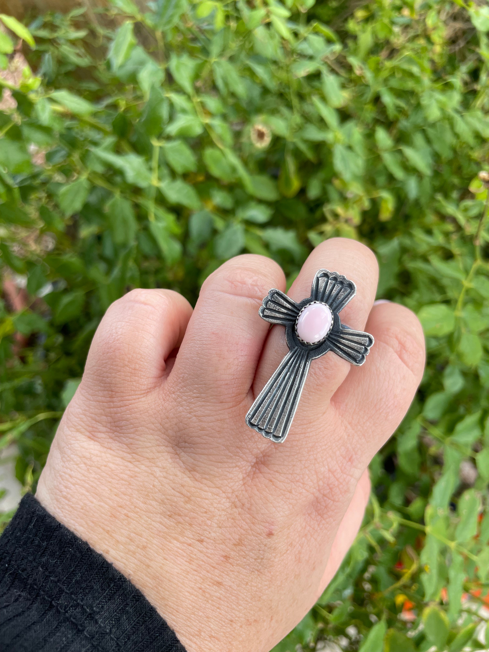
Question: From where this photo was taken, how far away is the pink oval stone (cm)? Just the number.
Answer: 12.2

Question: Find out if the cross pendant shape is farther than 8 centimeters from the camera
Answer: yes

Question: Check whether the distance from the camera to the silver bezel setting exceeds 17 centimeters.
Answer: no

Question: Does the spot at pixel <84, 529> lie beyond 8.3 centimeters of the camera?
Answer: yes

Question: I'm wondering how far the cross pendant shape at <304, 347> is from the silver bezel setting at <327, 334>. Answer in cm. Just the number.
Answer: 0.6

